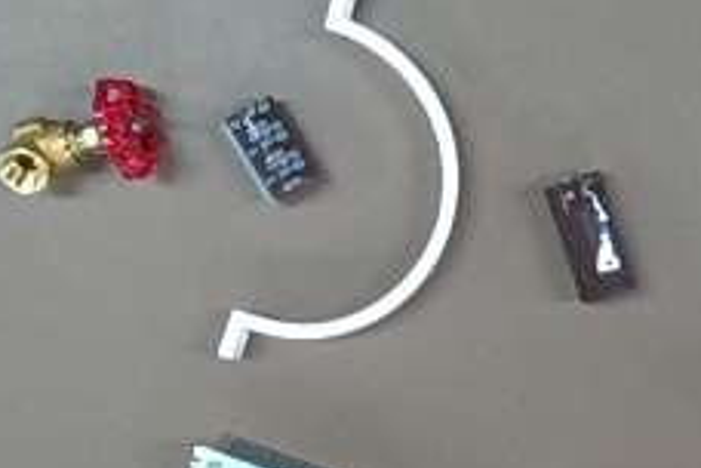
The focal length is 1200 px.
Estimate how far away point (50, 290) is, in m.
0.628
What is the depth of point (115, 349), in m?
0.631
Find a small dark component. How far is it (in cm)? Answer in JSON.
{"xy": [579, 201], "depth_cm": 59.4}
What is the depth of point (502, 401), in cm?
62.9
